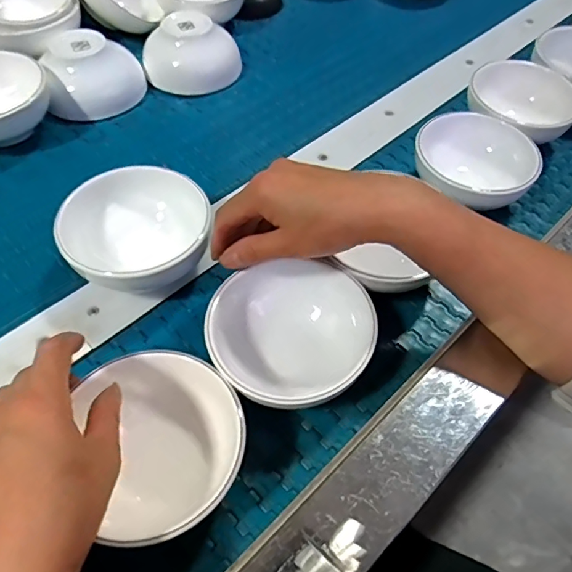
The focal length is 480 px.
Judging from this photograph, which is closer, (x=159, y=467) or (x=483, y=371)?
(x=159, y=467)

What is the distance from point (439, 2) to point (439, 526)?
3.346ft

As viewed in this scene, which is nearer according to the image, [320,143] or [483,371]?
[483,371]

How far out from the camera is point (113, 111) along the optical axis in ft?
1.78

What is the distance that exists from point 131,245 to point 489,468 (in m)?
1.10

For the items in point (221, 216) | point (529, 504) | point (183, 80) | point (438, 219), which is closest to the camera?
point (438, 219)

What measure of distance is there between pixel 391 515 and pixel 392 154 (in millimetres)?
369

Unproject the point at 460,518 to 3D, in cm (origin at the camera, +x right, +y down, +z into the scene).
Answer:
(40.0, 53.4, 104.5)

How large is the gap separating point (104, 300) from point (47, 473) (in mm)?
200

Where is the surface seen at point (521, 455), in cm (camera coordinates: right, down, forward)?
(57.9, 41.7, 111.8)

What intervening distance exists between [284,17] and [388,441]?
1.947ft

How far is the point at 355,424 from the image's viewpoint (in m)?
0.34

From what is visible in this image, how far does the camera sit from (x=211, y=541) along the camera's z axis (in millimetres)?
295

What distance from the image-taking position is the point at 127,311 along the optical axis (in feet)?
1.30

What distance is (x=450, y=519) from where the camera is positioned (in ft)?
3.42

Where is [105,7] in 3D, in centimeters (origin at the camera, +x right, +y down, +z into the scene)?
(-20.7, -32.0, 58.5)

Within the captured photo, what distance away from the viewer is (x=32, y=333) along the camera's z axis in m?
0.38

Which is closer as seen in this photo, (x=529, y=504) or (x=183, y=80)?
(x=183, y=80)

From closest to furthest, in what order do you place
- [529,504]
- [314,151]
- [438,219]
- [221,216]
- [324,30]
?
[438,219]
[221,216]
[314,151]
[324,30]
[529,504]

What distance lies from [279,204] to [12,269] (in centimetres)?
25.8

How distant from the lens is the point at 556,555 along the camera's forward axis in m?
1.00

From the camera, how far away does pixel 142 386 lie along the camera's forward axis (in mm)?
323

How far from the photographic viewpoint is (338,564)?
25.0 cm
